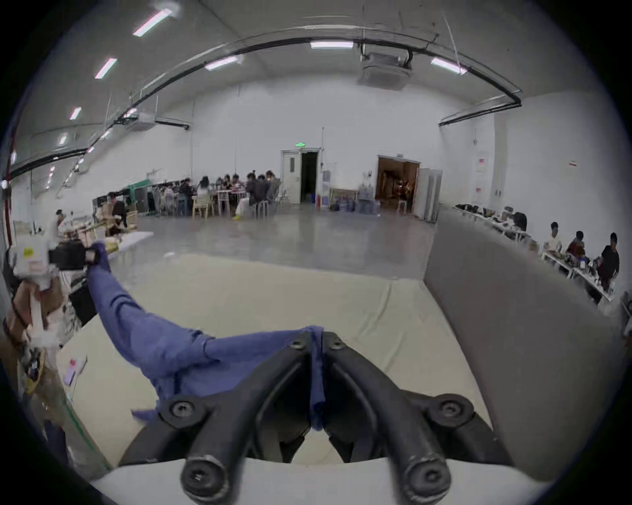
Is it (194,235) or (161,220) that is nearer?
(194,235)

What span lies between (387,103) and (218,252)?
23.341ft

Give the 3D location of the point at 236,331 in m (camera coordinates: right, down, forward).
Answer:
(-0.350, 0.348, 0.734)

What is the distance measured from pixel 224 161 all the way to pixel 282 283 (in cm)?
746.6

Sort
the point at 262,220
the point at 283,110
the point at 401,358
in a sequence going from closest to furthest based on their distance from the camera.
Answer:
1. the point at 401,358
2. the point at 262,220
3. the point at 283,110

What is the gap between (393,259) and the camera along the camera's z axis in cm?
277.4

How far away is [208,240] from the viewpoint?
314.3cm

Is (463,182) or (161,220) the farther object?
(463,182)

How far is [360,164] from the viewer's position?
6033mm

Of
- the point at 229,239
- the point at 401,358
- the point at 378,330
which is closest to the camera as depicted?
the point at 401,358

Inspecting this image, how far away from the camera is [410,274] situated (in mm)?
2348

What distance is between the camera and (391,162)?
6180 millimetres

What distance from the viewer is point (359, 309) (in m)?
0.910

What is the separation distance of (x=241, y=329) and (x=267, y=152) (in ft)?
22.936

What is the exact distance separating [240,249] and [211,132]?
21.822 feet

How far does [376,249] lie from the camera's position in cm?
315.9

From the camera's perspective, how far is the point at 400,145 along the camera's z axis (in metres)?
5.557

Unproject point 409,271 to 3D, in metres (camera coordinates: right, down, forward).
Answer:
(1.315, 0.266, 2.421)

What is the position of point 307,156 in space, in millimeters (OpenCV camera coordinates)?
(-295, -3555, 6301)

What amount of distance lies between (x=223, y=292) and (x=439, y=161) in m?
7.760

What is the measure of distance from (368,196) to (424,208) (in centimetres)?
196.7

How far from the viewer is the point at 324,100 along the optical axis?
17.174ft

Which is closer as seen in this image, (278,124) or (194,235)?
(194,235)
